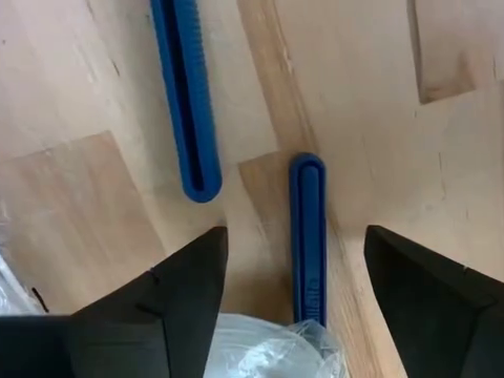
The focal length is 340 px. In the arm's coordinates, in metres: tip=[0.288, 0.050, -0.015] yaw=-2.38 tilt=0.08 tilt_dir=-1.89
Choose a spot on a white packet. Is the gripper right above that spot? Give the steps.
White packet: pixel (263, 352)
Going straight down, the gripper lands at: (303, 245)
Gap right in the image ≈ -0.013 m
Gap up in the image ≈ -0.031 m
Image right, in the arm's axes = (cos(yaw), sin(yaw)) = (cos(-2.38), sin(-2.38)) = (-0.724, -0.690)
Image up, in the arm's axes = (-sin(yaw), cos(yaw)) = (0.690, -0.724)
Move = gap right * image right + gap up * image up = -0.013 * (-0.724, -0.690) + (-0.031) * (0.690, -0.724) = (-0.012, 0.031) m
Target = tip + move = (0.288, 0.050) + (-0.012, 0.031) = (0.276, 0.081) m
Distance to move = sqrt((-0.012)^2 + 0.031^2) = 0.033 m
Lined up (within 0.02 m)? 0.033 >= 0.02, so no
